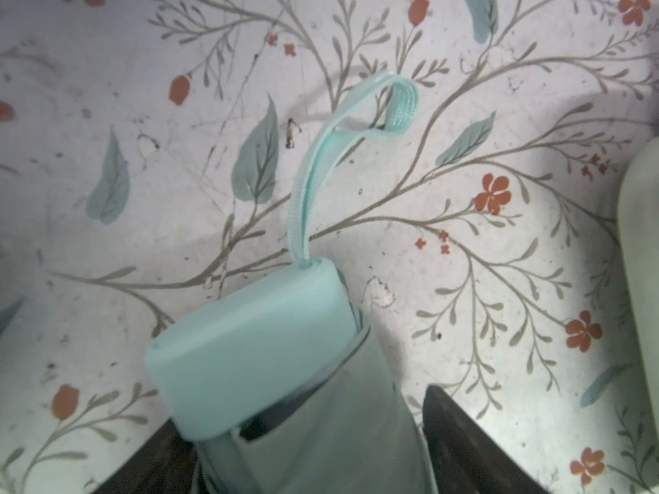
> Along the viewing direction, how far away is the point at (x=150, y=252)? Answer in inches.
3.4 inches
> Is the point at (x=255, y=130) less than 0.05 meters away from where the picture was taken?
nope
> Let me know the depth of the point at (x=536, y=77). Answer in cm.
10.4 centimeters
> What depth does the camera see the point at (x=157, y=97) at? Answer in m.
0.083 meters
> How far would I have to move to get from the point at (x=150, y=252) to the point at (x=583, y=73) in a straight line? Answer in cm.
16.8 centimeters
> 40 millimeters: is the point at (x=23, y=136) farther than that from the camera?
yep
